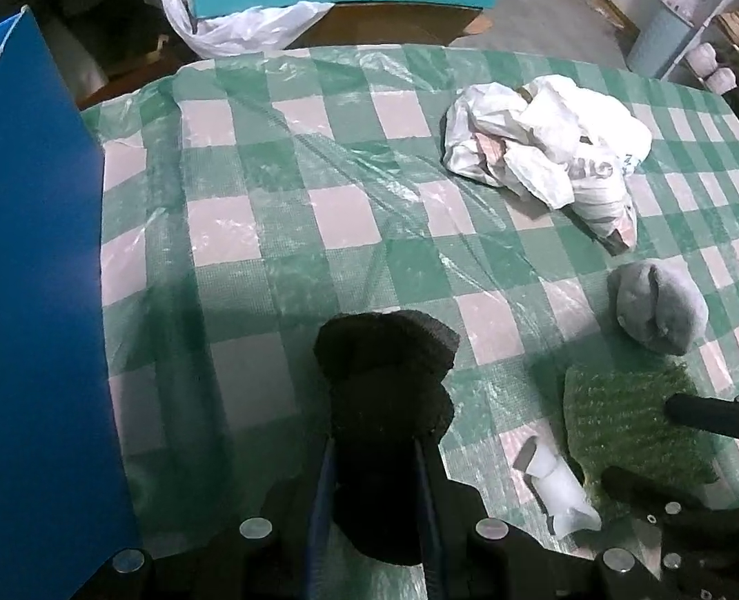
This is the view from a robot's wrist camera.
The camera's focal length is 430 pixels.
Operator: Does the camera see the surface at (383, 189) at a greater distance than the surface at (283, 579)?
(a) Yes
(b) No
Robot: a
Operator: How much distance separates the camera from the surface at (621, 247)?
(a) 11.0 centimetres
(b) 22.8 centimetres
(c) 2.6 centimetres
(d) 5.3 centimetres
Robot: b
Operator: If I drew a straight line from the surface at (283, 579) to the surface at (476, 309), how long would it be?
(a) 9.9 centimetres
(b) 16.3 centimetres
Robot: b
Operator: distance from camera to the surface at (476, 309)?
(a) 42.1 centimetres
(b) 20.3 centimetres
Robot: b
